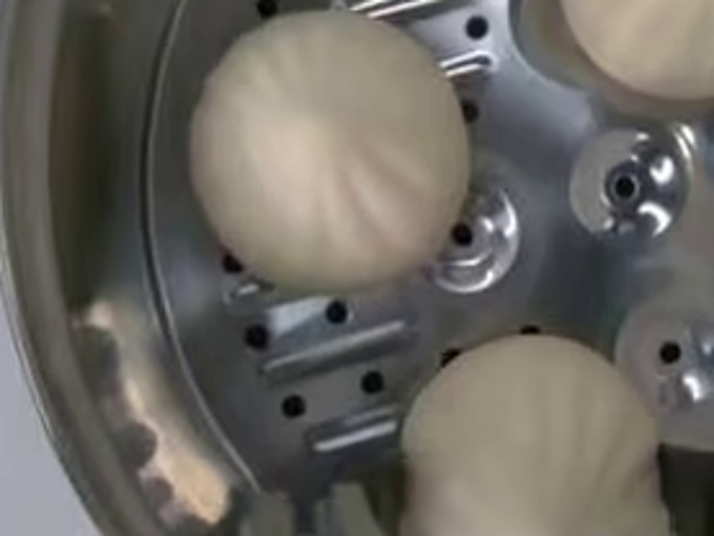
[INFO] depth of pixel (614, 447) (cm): 22.2
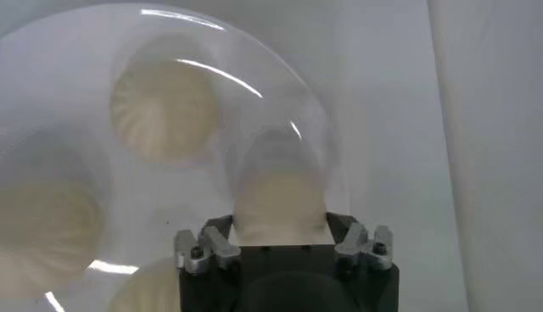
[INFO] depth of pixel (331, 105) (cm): 27.2
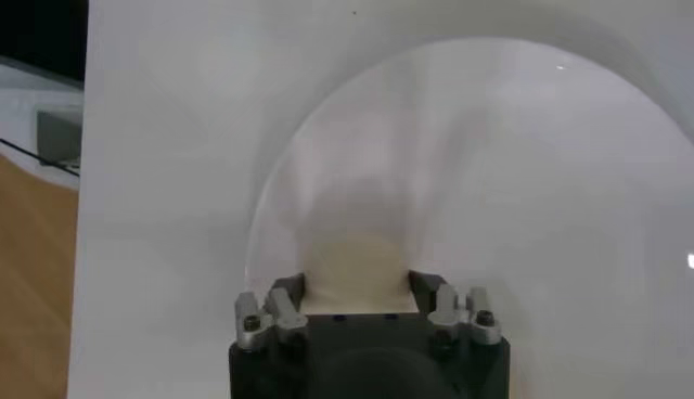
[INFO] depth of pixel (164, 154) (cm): 26.3
